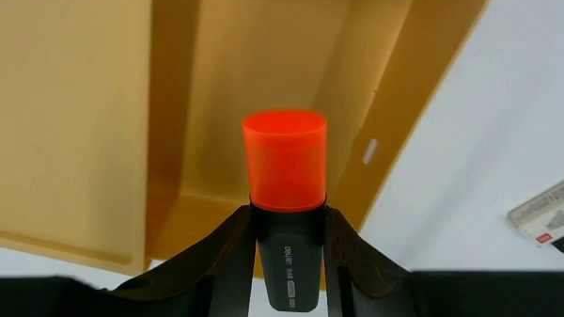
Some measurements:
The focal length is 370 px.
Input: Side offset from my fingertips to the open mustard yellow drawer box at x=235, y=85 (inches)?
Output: left 1.3 in
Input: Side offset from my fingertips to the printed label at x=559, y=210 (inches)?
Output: right 6.8 in
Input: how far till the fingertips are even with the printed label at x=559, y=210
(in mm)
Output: about 48 mm
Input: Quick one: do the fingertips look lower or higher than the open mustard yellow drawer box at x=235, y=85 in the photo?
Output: lower
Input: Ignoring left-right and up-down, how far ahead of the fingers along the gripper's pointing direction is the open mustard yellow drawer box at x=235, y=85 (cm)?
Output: about 9.0 cm
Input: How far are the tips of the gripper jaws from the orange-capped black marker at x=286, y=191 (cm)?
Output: about 2.9 cm
